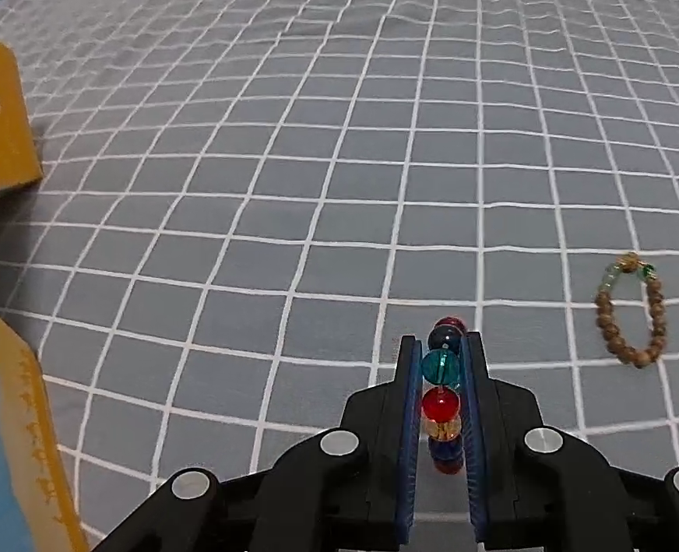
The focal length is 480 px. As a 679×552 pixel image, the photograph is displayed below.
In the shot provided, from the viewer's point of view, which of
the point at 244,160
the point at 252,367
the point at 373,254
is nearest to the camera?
the point at 252,367

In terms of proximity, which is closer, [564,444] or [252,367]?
[564,444]

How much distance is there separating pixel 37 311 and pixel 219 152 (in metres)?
0.17

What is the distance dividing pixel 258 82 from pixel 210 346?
253 mm

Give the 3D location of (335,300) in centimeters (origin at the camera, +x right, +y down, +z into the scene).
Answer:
(-0.2, 1.3, 25.6)

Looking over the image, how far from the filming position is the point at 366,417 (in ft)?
0.30

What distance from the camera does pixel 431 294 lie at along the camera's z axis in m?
0.25

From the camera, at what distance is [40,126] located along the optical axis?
1.322ft

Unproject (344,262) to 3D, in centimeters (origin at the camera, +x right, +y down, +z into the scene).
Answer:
(0.3, -0.7, 27.0)

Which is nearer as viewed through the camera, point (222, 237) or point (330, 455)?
point (330, 455)

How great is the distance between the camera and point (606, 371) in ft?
0.69

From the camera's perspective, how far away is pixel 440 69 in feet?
1.26

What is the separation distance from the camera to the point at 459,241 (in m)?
0.27

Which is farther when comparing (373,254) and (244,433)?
(373,254)

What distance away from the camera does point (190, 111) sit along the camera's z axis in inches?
14.85

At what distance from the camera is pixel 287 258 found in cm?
27.6

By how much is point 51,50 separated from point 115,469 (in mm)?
566

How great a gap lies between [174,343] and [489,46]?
0.38 metres

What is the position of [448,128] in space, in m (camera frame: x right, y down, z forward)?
(0.079, -0.109, 0.334)

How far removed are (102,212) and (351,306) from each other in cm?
19.8

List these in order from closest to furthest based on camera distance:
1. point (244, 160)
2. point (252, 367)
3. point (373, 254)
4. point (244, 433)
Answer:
point (244, 433) < point (252, 367) < point (373, 254) < point (244, 160)

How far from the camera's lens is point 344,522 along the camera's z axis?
66mm

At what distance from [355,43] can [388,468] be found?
430mm
